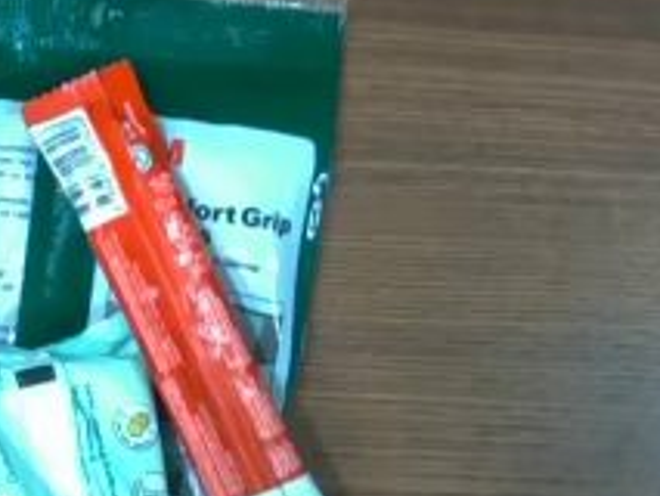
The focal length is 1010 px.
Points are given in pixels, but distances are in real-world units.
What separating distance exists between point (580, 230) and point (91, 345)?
0.160 meters

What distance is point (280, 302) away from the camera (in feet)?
0.963

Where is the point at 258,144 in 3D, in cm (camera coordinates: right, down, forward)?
(-2.2, -3.0, 29.5)

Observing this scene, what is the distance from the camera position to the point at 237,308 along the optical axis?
0.286 metres

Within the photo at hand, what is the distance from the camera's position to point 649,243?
0.347 metres

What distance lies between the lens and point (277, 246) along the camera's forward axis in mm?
294

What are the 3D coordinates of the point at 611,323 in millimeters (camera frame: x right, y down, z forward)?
(84, 24, 341)

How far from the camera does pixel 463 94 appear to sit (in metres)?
0.330

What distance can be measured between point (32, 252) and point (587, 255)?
173 millimetres

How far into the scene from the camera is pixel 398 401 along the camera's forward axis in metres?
0.318

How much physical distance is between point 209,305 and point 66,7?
9.5cm

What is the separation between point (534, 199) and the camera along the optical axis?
13.20 inches

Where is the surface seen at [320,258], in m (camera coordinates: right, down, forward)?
(-0.004, 0.003, 0.314)

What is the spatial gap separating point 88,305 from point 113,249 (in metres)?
0.020

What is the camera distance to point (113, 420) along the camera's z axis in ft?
0.853

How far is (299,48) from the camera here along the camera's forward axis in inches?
12.03

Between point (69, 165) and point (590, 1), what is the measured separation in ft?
0.579
